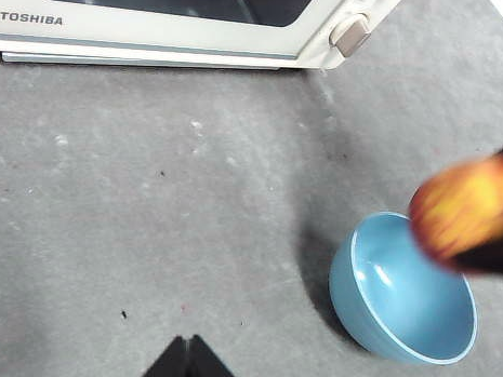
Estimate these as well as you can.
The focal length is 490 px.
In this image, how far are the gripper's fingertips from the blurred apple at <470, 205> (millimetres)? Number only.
220
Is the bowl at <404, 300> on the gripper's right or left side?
right
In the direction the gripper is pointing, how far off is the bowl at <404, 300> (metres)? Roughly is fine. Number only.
0.27
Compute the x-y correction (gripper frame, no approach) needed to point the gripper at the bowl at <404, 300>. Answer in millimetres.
185 to the right and 135 down
